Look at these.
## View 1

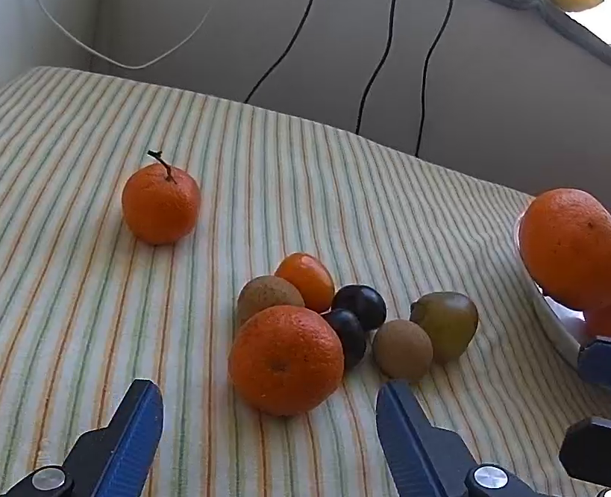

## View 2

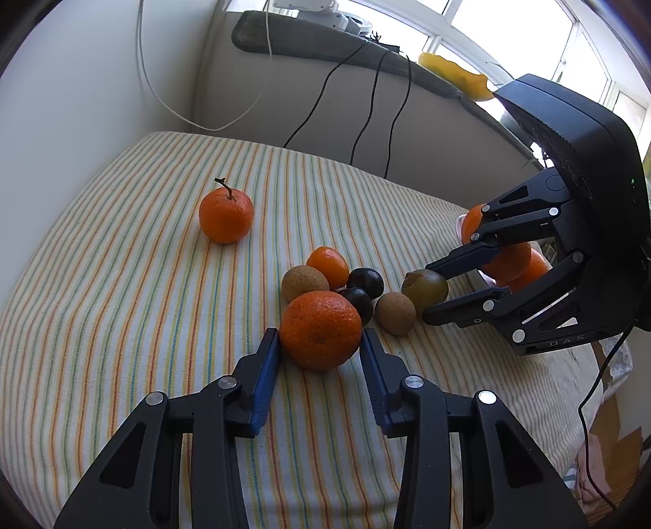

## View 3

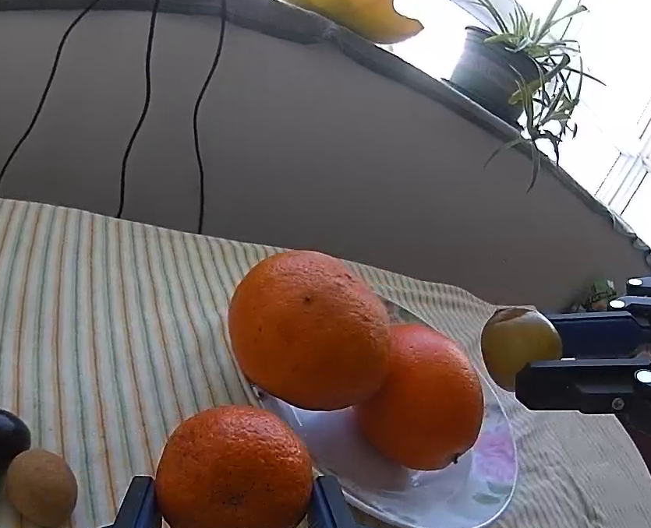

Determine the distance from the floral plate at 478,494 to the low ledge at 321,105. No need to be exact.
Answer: Around 42 cm.
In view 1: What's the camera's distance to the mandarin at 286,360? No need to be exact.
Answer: Close to 15 cm.
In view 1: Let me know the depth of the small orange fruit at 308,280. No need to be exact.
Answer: I'd say 20 cm.
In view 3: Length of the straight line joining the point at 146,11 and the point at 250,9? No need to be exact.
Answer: That's roughly 10 cm.
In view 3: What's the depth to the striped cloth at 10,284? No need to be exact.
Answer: I'd estimate 21 cm.
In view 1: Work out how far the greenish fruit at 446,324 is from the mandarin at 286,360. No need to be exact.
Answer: Looks like 9 cm.
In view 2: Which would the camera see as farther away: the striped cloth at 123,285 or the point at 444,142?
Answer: I'd go with the point at 444,142.
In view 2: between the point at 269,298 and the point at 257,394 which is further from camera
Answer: The point at 269,298 is deeper.
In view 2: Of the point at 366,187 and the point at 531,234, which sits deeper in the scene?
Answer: the point at 366,187
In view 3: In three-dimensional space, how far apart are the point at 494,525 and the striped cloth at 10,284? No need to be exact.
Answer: Roughly 30 cm in a straight line.
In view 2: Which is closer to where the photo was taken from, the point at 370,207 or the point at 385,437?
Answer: I'd say the point at 385,437.
